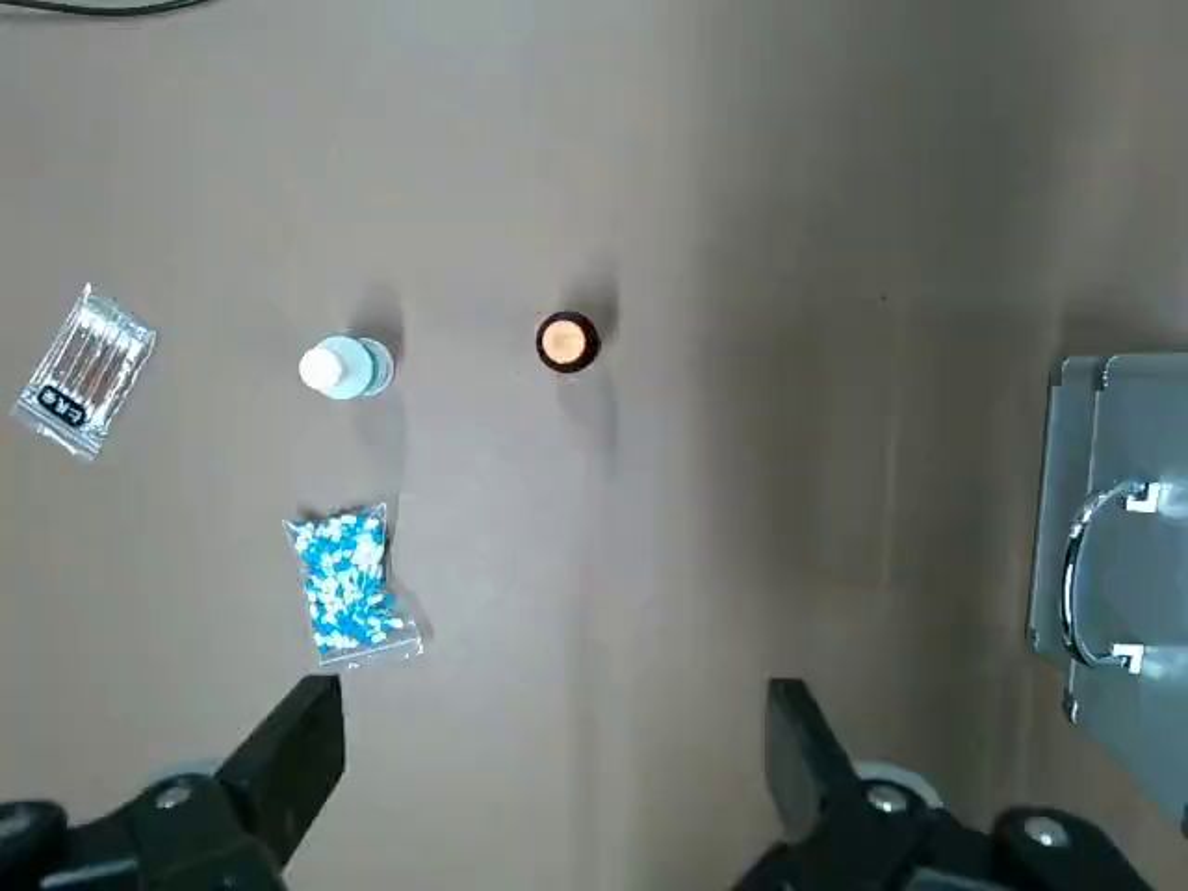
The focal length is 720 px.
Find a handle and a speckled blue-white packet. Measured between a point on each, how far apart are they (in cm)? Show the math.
Handle: at (1136, 496), depth ~ 41.3 cm
Speckled blue-white packet: at (361, 620), depth ~ 62.1 cm
Difference across the image ~ 53.0 cm
Depth difference = 62.1 - 41.3 = 20.8 cm
Straight-line distance = sqrt(difference across the image**2 + depth difference**2) = sqrt(53.0**2 + 20.8**2) = 56.9 cm
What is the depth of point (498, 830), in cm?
64.9
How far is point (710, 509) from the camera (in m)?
0.604
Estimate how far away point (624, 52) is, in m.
0.558
